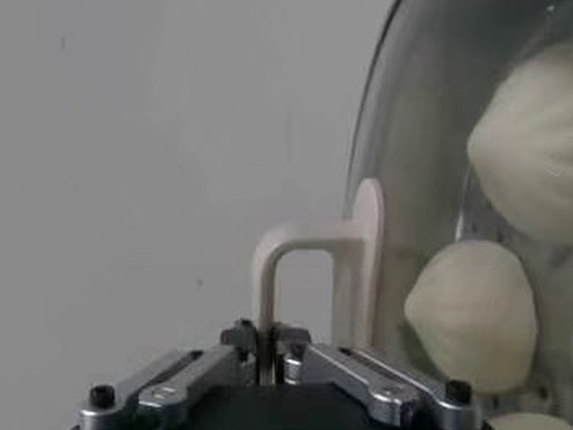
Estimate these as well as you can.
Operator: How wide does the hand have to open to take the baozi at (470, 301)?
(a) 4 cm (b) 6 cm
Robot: b
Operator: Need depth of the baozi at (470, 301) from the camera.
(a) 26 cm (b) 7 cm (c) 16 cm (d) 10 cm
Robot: a
